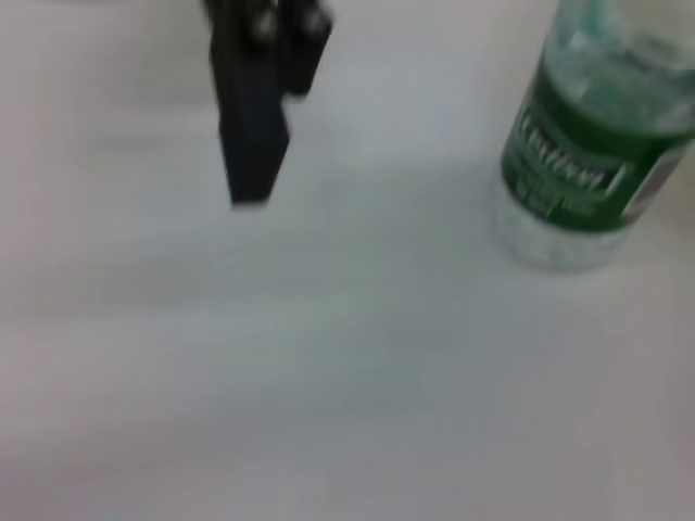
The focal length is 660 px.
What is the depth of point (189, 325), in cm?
24.6
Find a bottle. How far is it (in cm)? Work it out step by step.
Location: (592, 142)
Edge pixels: (518, 111), (672, 170)
Apparent span = sqrt((672 - 518)^2 + (170 - 111)^2) = 165 px
Physical span: about 5.6 cm
Distance from the camera = focal length * physical span / apparent span = 660 * 5.6 / 165 = 22.4 cm
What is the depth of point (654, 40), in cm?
18.8
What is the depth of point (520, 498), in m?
0.223
